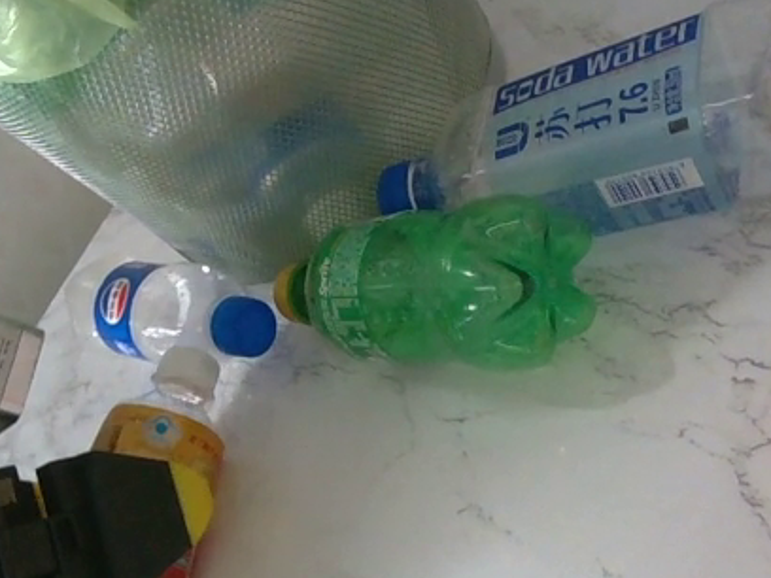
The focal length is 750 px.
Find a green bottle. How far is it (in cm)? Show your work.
Pixel: (460, 282)
Endpoints: (440, 211), (451, 360)
Apparent size = √((451 − 440)² + (360 − 211)²) = 149 px
Real size ≈ 5.3 cm
Depth = focal length × real size / apparent size = 750 × 5.3 / 149 = 26.7 cm
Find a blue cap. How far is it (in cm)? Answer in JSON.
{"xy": [244, 327], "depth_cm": 36.4}
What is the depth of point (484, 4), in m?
0.44
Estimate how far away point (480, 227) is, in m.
0.25
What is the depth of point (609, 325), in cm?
27.5
